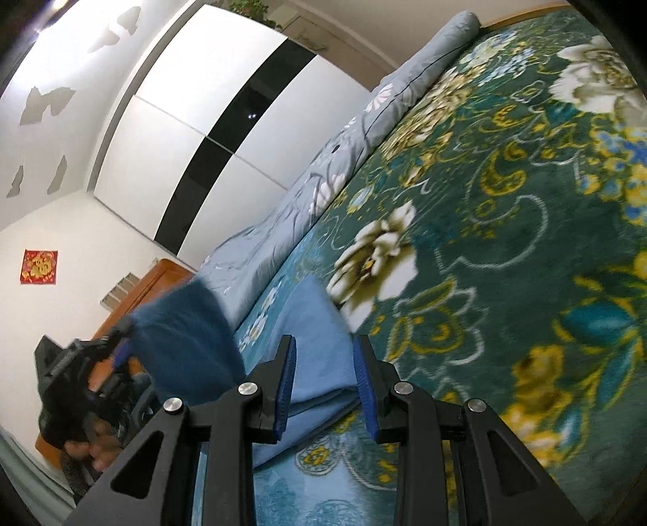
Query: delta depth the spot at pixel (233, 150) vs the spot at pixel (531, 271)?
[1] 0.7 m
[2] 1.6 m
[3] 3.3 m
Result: 2
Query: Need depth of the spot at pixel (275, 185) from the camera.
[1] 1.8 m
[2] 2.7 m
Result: 1
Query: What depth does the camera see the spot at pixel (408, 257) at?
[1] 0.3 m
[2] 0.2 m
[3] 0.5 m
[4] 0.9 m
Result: 2
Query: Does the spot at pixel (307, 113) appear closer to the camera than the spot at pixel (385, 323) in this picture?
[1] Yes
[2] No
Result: 2
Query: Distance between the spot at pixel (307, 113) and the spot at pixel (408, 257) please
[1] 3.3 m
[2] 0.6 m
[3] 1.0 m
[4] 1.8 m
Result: 4
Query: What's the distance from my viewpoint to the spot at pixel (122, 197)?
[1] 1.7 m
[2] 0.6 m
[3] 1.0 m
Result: 1
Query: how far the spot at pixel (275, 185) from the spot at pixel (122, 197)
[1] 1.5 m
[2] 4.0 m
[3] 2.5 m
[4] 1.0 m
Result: 1
